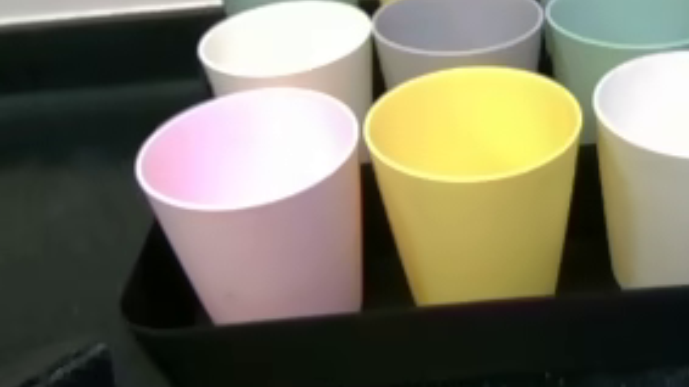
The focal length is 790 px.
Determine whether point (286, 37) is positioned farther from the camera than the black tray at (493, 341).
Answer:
Yes.
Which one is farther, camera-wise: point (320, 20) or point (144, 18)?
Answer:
Point (144, 18), I'd say.
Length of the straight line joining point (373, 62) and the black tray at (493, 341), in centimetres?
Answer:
Just about 15.6 cm.
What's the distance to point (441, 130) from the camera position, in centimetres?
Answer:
It's about 29.9 cm away.
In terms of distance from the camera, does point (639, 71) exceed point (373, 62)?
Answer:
No.
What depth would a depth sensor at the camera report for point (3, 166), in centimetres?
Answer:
Its depth is about 46.7 cm.
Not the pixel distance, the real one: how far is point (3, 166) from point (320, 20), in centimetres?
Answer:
Straight line: 20.8 cm.
